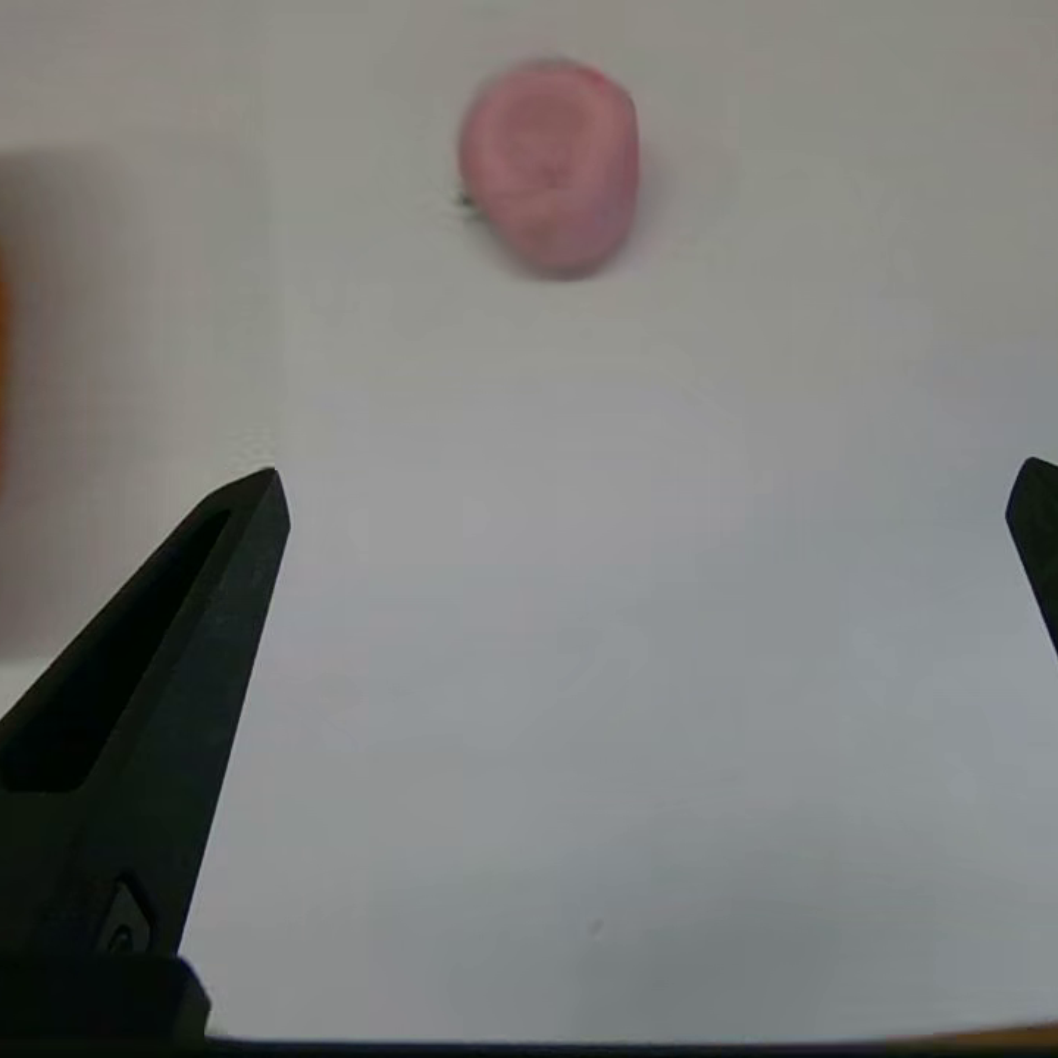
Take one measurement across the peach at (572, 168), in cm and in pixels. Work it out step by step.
Real span ≈ 6.2 cm
Endpoints: (459, 168), (639, 168)
Span in the image = 639 − 459 = 180 px
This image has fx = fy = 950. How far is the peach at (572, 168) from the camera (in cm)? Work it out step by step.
Depth = focal length × real span / span in the image = 950 × 6.2 / 180 = 32.7 cm
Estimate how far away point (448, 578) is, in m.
0.34
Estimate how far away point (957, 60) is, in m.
0.36
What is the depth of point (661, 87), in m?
0.36
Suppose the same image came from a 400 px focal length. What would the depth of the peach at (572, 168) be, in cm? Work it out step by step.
Depth = focal length × real span / span in the image = 400 × 6.2 / 180 = 13.8 cm
